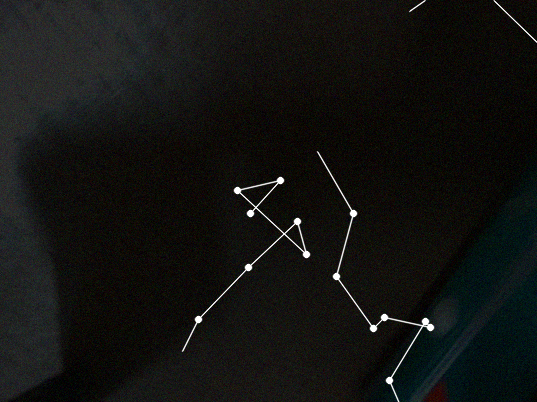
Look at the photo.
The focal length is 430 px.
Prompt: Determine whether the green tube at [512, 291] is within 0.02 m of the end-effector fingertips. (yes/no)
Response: No

